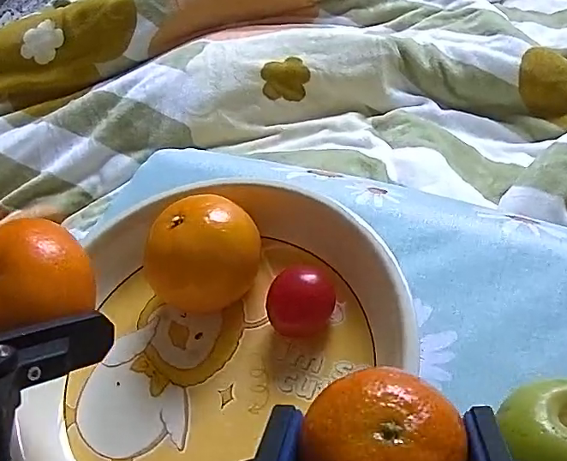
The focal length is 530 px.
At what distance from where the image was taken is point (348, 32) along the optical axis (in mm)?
674

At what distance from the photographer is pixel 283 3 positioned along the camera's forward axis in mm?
769

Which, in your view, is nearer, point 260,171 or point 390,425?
point 390,425

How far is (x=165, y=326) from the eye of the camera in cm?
26.7

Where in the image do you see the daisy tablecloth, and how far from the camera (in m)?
(549,306), 0.231 m

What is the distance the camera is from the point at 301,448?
101 millimetres

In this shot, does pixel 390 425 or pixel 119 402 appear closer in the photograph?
pixel 390 425

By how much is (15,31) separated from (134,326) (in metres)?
0.733

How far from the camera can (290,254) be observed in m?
0.276

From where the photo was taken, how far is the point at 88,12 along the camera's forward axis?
2.501 ft

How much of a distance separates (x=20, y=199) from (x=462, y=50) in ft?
2.057

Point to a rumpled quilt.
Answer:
[463, 49]

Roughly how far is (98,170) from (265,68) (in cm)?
26.0

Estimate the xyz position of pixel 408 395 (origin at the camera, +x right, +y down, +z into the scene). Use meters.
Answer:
(0.024, 0.033, 0.099)

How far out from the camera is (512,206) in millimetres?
418

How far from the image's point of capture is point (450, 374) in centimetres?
22.2

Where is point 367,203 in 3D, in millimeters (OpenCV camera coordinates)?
(48, -16, 299)

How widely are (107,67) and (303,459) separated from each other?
2.635 ft

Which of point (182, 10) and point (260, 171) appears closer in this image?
point (260, 171)
